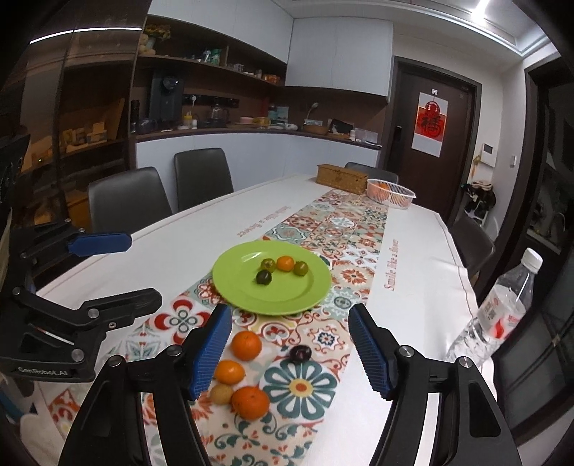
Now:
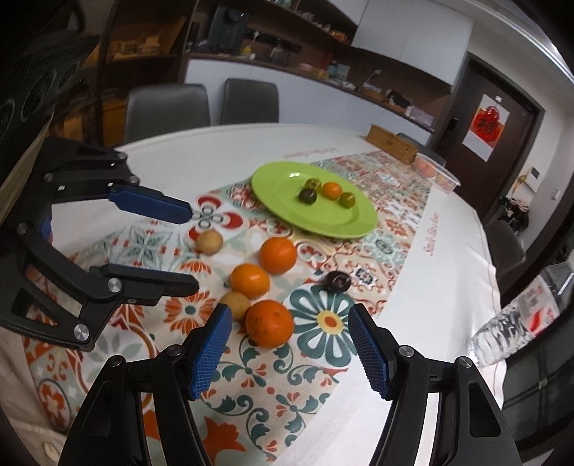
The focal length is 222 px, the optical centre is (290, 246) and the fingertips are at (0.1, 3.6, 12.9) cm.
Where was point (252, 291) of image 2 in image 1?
[232, 380]
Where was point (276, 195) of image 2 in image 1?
[236, 286]
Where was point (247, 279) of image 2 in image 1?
[227, 371]
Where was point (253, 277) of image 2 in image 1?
[230, 369]
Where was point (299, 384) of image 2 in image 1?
[285, 439]
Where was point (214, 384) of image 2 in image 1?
[223, 450]
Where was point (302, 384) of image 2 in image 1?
[288, 438]
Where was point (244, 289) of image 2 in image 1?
[226, 380]
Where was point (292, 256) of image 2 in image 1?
[257, 345]
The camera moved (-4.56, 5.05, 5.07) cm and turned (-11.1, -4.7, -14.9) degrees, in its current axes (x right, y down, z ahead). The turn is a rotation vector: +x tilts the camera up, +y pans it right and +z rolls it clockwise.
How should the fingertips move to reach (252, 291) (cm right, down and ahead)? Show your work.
Match in image 1: (232, 380)
Lens distortion: too large to triangulate
Depth ≈ 19.6 cm
Right of the camera = (x − centre x) × depth ÷ focal length = (252 − 290) × 19.6 ÷ 222 = -3.4 cm
Down from the camera = (y − centre y) × depth ÷ focal length = (291 − 246) × 19.6 ÷ 222 = 4.0 cm
From the fingertips = (right, down, depth) − fingertips = (-3.4, 4.0, 19.6) − (0.1, 3.6, 12.9) = (-3.5, 0.4, 6.7) cm
Between the fingers? no
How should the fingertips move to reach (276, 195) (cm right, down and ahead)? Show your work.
Match in image 1: (236, 286)
Lens distortion: too large to triangulate
Depth ≈ 34.0 cm
Right of the camera ≈ -2.2 cm
Down from the camera ≈ -8.0 cm
From the fingertips = (right, down, depth) − fingertips = (-2.2, -8.0, 34.0) − (0.1, 3.6, 12.9) = (-2.3, -11.6, 21.1) cm
Between the fingers? no
